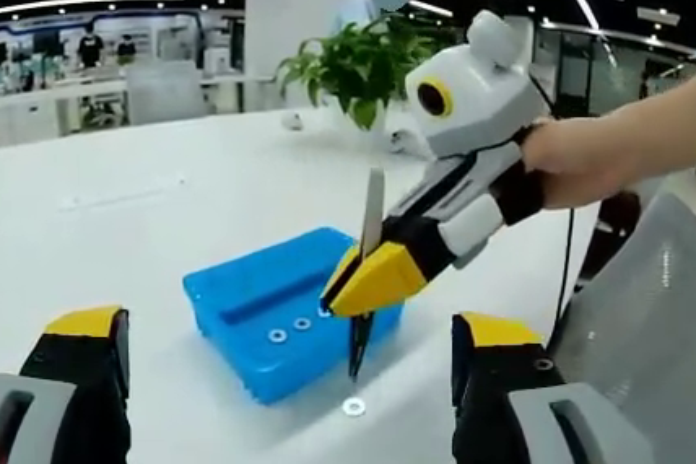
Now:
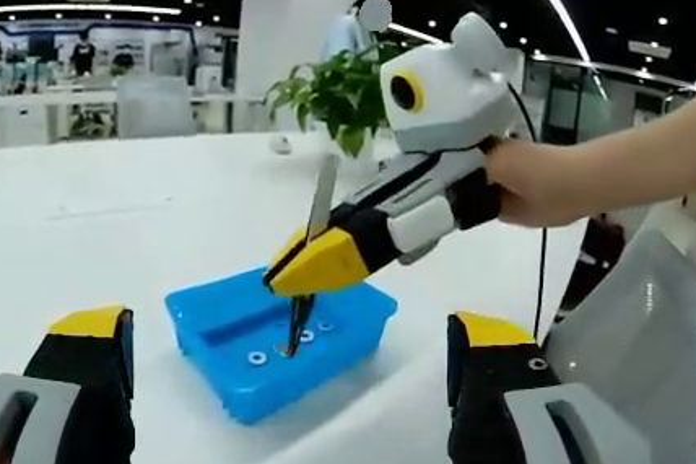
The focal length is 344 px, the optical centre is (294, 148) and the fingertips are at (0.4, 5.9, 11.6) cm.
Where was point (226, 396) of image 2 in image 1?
[247, 376]
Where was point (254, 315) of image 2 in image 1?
[274, 291]
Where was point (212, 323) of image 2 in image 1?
[231, 302]
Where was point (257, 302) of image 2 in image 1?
[277, 278]
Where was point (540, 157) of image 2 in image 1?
[568, 136]
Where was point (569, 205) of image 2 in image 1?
[598, 182]
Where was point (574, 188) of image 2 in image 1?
[602, 164]
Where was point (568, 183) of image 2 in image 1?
[596, 160]
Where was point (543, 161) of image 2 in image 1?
[572, 140]
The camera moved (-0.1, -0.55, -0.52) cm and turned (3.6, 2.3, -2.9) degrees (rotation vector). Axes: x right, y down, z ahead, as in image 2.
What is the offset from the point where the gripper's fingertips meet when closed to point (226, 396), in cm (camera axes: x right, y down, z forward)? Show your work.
In image 1: (247, 376)
Lens distortion: too large to triangulate
Estimated depth ≈ 18.2 cm
Right of the camera ≈ -4.5 cm
Down from the camera ≈ 16.4 cm
Offset = (right, down, depth) - fingertips = (-4.5, 16.4, 18.2) - (0.4, 5.9, 11.6) = (-4.9, 10.5, 6.6) cm
If I closed now, would that point be between the fingertips? no
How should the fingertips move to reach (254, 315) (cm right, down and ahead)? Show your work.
In image 1: (274, 291)
Lens distortion: too large to triangulate
Estimated depth ≈ 30.7 cm
Right of the camera ≈ -3.9 cm
Down from the camera ≈ 16.2 cm
Offset = (right, down, depth) - fingertips = (-3.9, 16.2, 30.7) - (0.4, 5.9, 11.6) = (-4.3, 10.3, 19.1) cm
If I closed now, would that point be between the fingertips? no
